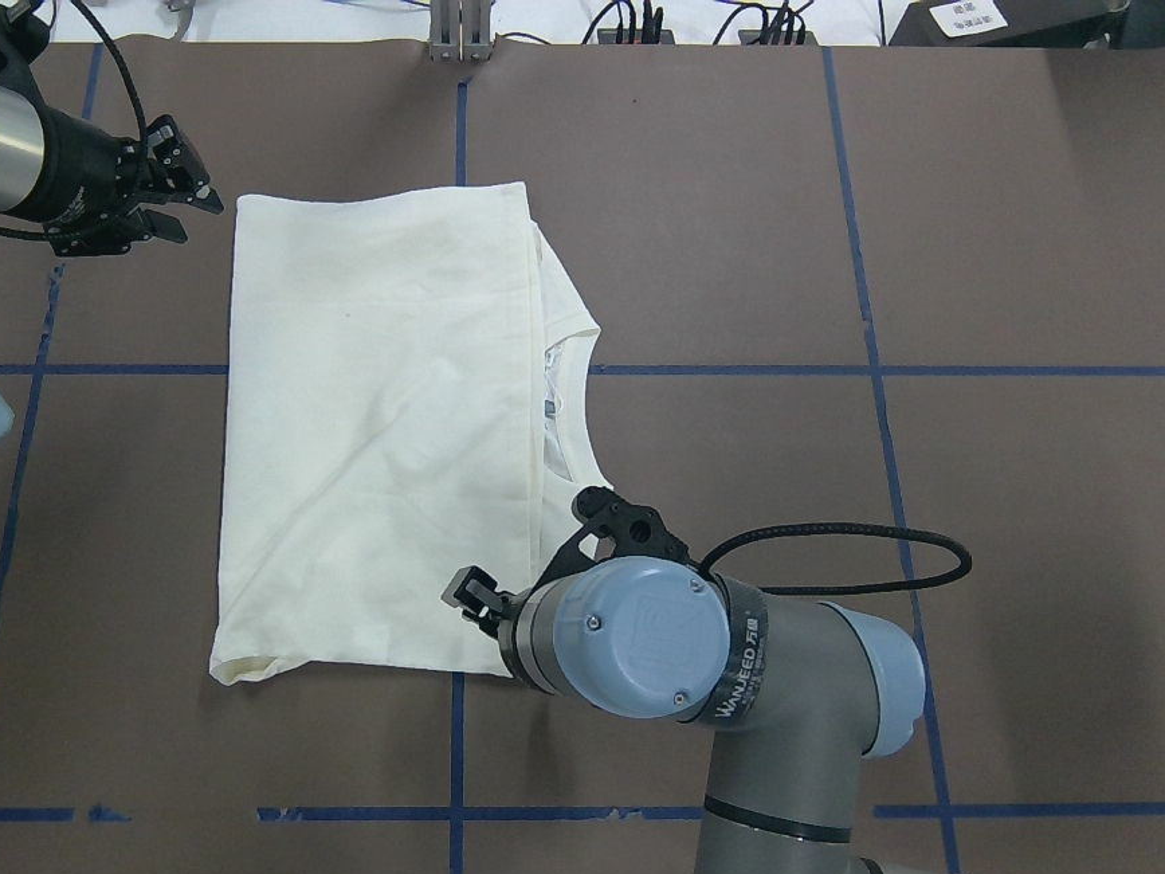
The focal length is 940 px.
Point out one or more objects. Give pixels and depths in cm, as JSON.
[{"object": "aluminium frame post", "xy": [458, 30], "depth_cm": 99.1}, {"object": "black labelled box", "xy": [930, 23], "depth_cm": 111.8}]
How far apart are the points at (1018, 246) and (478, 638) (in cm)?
68.3
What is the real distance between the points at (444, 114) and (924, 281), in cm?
52.5
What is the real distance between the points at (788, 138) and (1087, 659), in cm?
58.7
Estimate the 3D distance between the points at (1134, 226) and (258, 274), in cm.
89.8
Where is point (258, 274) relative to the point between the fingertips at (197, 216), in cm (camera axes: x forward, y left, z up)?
15.2, -1.3, -1.3
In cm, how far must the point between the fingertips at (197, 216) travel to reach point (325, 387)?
19.5
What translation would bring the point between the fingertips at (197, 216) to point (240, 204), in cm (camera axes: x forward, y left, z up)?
19.2, 1.5, 6.7
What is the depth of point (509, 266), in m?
0.932
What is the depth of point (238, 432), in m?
0.857
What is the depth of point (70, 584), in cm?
82.3
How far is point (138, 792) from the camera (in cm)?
76.1
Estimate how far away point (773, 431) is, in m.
0.885
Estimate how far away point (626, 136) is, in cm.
99.9
